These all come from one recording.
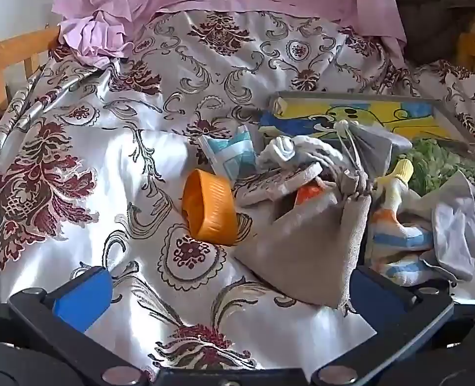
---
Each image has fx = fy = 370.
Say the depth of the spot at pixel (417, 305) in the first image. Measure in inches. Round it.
3
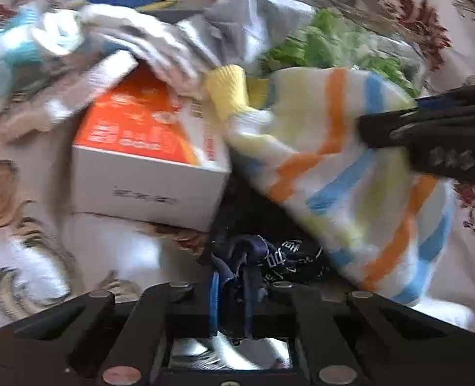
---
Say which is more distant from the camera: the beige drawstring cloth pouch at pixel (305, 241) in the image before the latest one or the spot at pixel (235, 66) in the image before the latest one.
spot at pixel (235, 66) in the image before the latest one
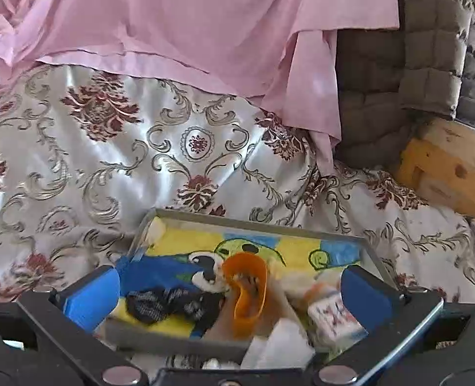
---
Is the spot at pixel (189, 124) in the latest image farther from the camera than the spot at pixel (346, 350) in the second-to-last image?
Yep.
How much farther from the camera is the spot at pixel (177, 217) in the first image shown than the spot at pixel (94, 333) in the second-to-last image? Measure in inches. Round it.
12
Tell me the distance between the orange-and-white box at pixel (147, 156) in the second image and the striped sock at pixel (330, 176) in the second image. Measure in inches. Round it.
3
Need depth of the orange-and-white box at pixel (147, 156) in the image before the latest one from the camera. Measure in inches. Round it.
7
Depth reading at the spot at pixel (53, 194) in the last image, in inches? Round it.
20
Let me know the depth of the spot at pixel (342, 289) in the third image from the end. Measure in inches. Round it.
10
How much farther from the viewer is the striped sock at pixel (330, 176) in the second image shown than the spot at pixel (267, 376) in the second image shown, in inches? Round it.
4
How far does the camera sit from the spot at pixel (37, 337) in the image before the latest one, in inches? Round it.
3
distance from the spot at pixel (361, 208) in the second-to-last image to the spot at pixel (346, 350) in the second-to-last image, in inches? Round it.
4
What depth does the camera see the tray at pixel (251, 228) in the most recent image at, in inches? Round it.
23
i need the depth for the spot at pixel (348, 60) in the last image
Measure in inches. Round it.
32
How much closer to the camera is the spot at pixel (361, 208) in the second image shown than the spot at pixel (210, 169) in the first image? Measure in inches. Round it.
13
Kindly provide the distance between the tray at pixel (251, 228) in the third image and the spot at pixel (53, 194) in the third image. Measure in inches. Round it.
12
